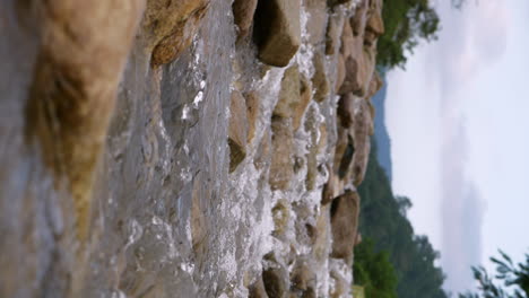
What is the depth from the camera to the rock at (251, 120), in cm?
160.1
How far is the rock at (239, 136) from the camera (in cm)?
144.2
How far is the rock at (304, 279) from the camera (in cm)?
214.3
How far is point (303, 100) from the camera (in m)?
2.107
